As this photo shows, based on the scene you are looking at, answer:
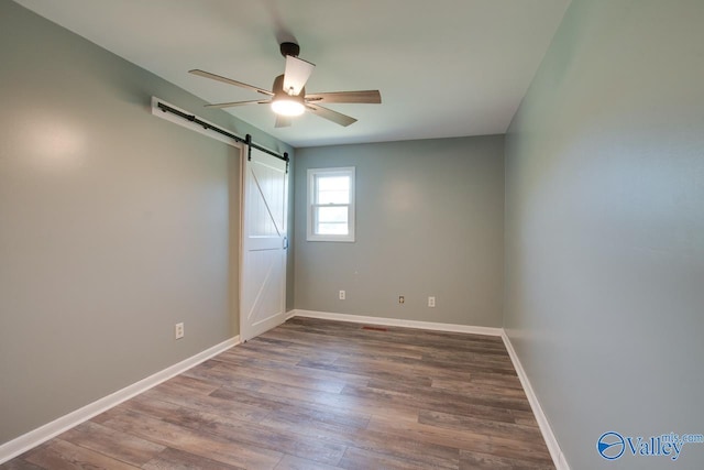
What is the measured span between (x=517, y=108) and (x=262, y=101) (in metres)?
2.37

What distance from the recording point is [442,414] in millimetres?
2156

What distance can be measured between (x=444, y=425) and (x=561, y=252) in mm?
1297

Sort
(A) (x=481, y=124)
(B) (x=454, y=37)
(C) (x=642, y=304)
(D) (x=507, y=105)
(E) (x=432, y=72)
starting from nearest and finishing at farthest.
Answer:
(C) (x=642, y=304) < (B) (x=454, y=37) < (E) (x=432, y=72) < (D) (x=507, y=105) < (A) (x=481, y=124)

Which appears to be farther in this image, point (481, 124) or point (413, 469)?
point (481, 124)

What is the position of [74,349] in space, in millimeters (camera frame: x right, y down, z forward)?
(-1772, 730, 2004)

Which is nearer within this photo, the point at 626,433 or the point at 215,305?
the point at 626,433

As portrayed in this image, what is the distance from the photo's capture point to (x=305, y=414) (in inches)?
84.8

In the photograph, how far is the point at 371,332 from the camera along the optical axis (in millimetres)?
3928

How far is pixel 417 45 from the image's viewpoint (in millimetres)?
2053

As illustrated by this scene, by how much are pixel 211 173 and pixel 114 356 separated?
5.62ft

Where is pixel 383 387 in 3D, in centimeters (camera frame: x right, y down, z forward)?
(25, 123, 253)

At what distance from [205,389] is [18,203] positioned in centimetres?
172

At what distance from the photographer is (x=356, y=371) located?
9.29 ft

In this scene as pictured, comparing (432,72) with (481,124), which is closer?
(432,72)

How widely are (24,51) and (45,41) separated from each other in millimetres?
146

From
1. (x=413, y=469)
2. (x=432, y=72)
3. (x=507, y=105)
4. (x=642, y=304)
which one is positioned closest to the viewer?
(x=642, y=304)

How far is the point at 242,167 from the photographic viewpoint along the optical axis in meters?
3.43

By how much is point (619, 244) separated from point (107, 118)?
2962 millimetres

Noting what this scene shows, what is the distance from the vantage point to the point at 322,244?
14.9ft

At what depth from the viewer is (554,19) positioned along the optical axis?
1769 mm

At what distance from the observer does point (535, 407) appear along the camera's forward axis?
217 cm

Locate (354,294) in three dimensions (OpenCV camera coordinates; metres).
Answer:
(0.04, 0.83, 4.41)
